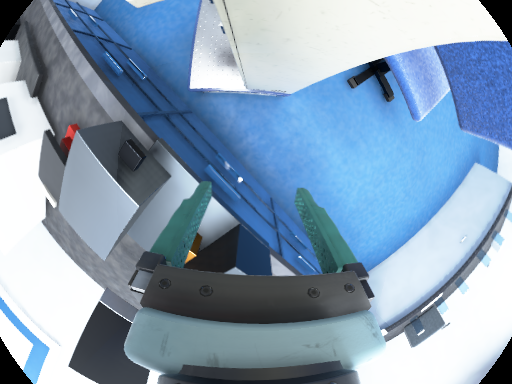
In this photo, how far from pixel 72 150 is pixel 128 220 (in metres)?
0.150

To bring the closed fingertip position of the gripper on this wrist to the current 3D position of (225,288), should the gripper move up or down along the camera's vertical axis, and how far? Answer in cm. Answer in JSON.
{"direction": "down", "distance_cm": 3.2}

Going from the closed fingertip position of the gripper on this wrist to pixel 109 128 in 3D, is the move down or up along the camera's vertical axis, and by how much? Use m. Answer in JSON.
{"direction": "up", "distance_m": 0.109}

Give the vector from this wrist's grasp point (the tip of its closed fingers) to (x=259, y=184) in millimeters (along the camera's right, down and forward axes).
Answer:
(27, -54, 1099)

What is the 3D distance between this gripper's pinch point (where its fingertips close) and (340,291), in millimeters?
125

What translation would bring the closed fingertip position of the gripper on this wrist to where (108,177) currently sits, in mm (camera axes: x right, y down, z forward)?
(-200, -20, 15)

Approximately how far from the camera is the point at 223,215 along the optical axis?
13.67 inches

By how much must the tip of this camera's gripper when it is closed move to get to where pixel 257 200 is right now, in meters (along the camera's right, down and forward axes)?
(0.010, 0.047, 0.826)

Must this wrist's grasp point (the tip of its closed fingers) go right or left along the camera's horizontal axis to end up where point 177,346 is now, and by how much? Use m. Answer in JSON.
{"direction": "left", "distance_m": 0.019}

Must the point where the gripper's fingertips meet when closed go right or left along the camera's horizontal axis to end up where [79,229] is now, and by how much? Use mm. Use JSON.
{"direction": "left", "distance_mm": 357}

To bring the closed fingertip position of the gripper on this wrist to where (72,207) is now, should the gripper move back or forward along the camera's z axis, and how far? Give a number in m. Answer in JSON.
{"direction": "forward", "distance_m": 0.036}

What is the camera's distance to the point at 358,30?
0.402 feet

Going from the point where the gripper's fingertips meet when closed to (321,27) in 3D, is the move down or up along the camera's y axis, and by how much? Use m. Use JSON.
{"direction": "up", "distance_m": 0.207}

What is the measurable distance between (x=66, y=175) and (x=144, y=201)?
0.581 feet

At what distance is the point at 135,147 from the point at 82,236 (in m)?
0.246

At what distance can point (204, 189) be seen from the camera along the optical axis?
14.6cm

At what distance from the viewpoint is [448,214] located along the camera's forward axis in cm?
129.8

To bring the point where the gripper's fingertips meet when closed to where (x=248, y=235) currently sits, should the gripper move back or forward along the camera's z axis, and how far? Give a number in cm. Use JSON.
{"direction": "forward", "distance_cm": 18.1}

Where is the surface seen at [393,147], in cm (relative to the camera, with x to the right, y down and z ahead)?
(115.4, -37.4, 114.2)

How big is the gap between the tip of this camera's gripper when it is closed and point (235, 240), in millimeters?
171
